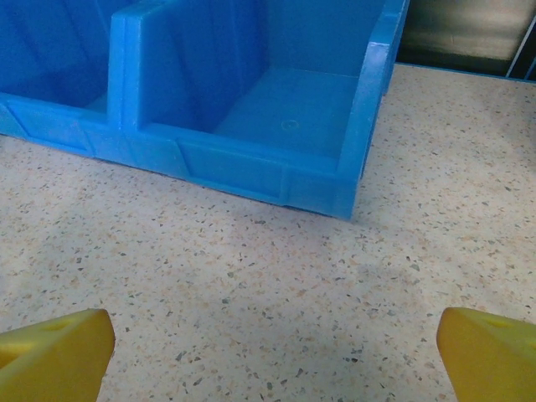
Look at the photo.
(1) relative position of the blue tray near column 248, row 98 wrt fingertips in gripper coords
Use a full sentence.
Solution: To touch the blue tray near column 248, row 98, the robot must shift its gripper 0.024 m left, 0.022 m up and 0.276 m forward.
